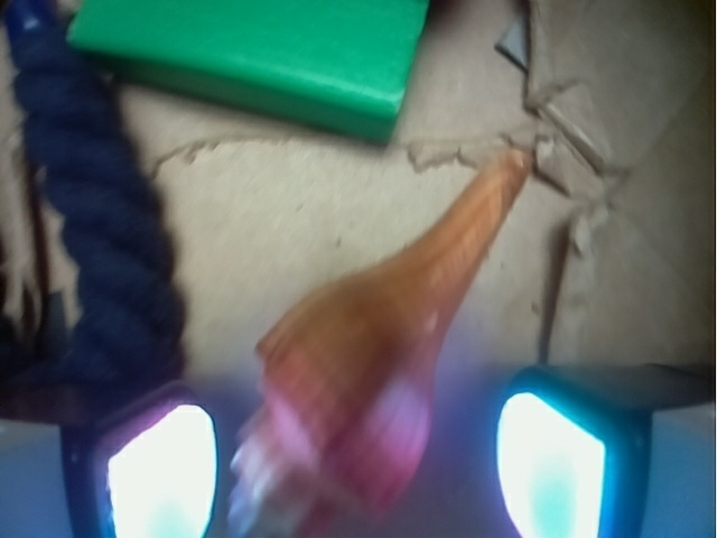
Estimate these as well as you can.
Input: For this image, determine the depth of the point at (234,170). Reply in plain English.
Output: 7.4 cm or so.
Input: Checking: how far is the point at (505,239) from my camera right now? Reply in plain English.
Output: 7.2 cm, roughly.
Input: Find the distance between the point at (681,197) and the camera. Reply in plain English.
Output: Estimated at 7.0 cm.
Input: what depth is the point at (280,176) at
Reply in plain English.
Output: About 7.4 cm.
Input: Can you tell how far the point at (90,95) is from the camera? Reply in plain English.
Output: The point at (90,95) sits about 6.2 cm away.
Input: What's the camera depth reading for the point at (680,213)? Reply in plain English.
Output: Maybe 7.0 cm.
